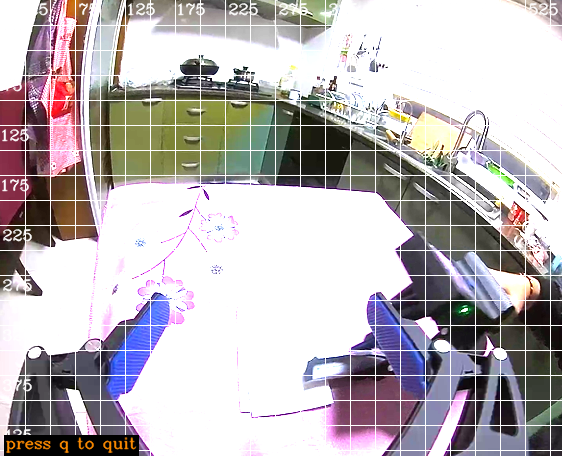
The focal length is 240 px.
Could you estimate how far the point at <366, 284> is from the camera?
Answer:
359mm
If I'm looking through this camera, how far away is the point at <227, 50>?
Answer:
1710mm
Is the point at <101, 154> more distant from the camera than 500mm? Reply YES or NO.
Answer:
YES
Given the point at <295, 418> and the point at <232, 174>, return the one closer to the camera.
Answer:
The point at <295, 418>
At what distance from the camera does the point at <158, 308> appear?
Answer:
96mm
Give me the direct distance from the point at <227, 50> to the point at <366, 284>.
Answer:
2265mm
